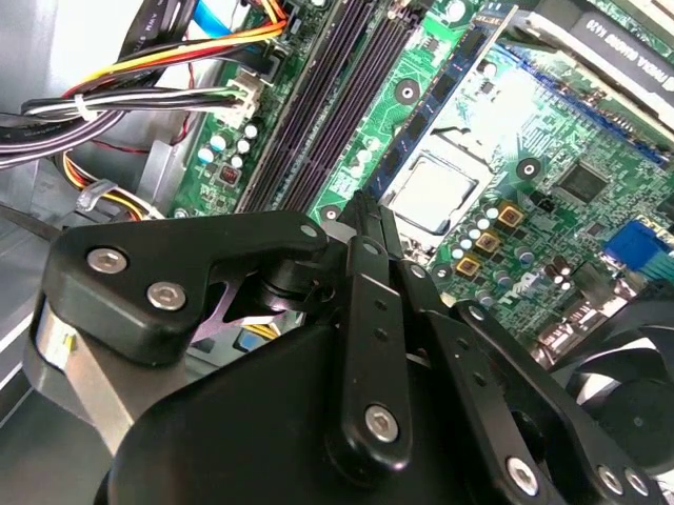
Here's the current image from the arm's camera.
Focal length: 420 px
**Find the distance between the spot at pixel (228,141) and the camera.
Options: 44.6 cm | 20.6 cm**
20.6 cm

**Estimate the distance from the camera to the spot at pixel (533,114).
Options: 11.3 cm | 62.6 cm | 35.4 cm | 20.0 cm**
20.0 cm

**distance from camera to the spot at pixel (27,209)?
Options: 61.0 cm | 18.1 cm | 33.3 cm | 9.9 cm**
18.1 cm

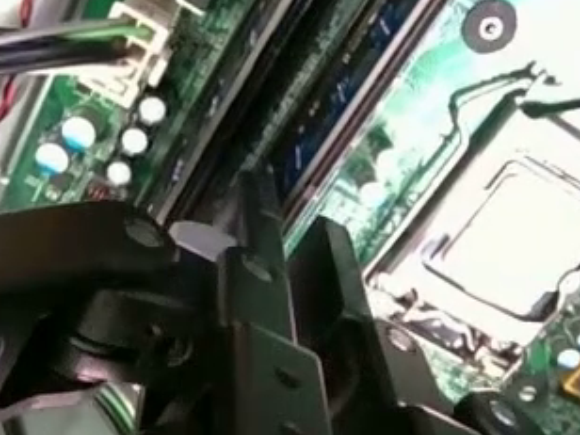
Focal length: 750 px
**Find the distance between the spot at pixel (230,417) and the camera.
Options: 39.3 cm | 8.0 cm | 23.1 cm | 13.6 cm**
8.0 cm

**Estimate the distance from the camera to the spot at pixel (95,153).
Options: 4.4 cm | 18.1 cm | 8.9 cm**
18.1 cm

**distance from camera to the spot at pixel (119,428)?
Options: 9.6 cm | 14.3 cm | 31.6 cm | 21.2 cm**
21.2 cm

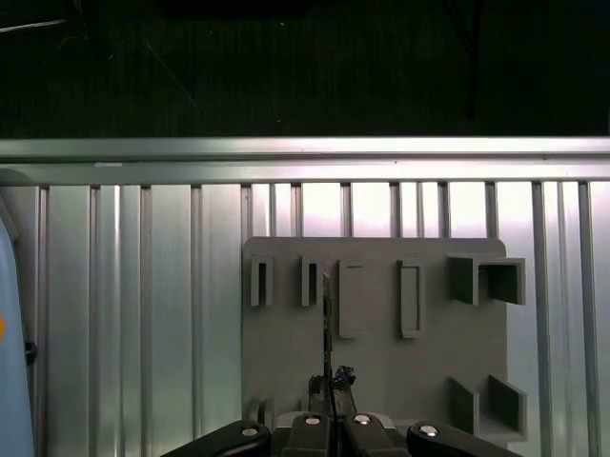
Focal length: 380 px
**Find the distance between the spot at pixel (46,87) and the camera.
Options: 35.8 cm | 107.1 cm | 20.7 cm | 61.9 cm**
107.1 cm

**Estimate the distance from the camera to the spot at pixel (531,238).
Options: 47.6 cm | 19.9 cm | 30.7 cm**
30.7 cm

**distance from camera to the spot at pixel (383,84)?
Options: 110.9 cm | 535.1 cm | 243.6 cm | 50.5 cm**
110.9 cm

